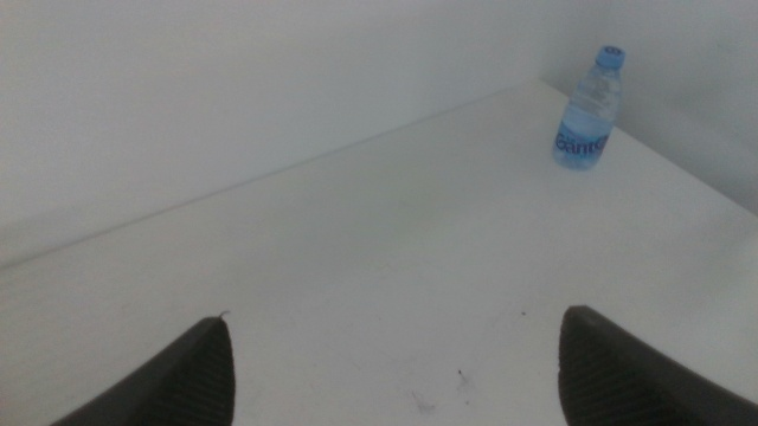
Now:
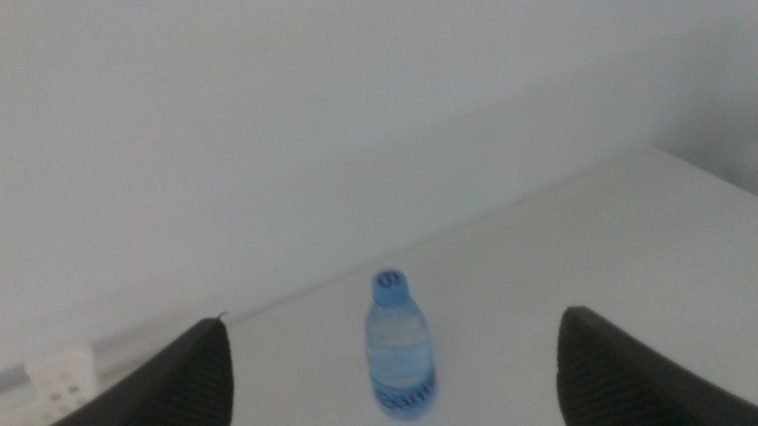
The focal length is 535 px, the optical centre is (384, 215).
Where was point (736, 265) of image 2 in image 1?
[596, 195]
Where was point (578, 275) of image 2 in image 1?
[458, 198]
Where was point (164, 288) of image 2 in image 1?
[15, 194]
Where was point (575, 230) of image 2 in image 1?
[459, 156]
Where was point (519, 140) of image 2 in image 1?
[412, 62]
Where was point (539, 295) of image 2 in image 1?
[420, 216]
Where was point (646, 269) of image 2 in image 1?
[519, 195]
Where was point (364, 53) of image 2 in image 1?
out of view
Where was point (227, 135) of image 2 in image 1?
[87, 23]
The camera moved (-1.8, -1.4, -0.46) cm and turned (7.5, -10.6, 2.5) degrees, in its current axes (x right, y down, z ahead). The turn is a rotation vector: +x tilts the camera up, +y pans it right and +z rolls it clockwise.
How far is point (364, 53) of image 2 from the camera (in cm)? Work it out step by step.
Match in image 1: out of view, so can't triangulate
Estimated depth ≈ 56.4 cm
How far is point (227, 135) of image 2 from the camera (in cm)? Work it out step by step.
Match in image 1: (87, 23)
Lens distortion: small
With the camera's turn undone = (87, 23) rotated by (-7.5, 10.6, -2.5) degrees = (208, 120)
Disparity in x = 208 − 227 = -19 px
Pixels from centre = 208 − 384 = -176 px
Depth = (focal length × move right − pixels from centre × move ahead) / disparity = (535 × (-1.8) − (-176) × (-0.46)) / (-19) = (-963 − 80.96) / (-19) = -1043.96 / (-19) = 54.9 cm
